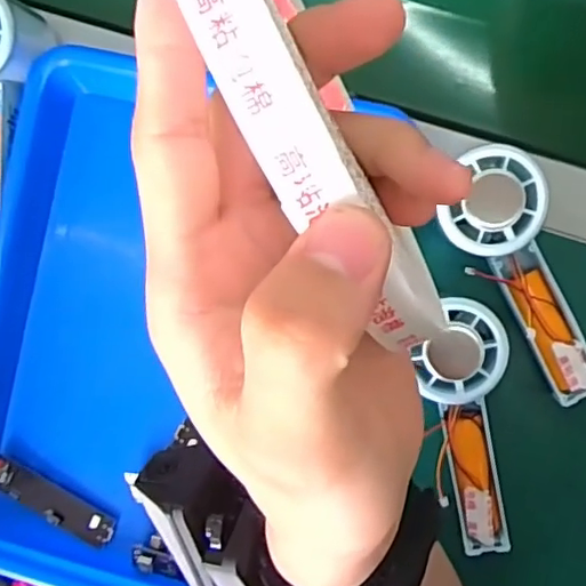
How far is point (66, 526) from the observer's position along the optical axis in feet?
1.424

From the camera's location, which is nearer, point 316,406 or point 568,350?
point 316,406

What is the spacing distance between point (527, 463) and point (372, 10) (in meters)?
0.310

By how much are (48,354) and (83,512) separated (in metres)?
0.113

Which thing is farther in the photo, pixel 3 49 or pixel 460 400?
pixel 3 49

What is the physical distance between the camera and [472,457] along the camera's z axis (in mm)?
377

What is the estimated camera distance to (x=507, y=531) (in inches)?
15.12

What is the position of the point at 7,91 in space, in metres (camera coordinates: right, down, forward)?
(-0.179, -0.126, 0.434)

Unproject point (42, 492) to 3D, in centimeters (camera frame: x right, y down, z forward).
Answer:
(-16.4, 13.2, 43.6)

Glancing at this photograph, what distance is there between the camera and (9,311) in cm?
43.8

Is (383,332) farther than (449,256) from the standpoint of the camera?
No

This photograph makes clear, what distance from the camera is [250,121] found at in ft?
0.436

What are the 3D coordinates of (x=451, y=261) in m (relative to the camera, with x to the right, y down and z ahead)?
(0.095, -0.019, 0.394)

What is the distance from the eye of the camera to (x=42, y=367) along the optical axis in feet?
1.535

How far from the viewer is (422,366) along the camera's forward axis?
36.1 cm

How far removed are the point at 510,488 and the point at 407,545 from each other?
193 millimetres

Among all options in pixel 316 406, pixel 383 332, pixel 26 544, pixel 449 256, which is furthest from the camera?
pixel 26 544

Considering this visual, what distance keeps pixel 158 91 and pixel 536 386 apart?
1.006 feet

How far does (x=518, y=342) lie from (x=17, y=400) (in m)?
0.329

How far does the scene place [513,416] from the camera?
387mm

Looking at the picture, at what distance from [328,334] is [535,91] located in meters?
0.400

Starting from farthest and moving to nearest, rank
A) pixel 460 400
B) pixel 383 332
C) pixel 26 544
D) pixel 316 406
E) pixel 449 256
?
pixel 26 544
pixel 449 256
pixel 460 400
pixel 383 332
pixel 316 406

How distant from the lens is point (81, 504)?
1.418ft
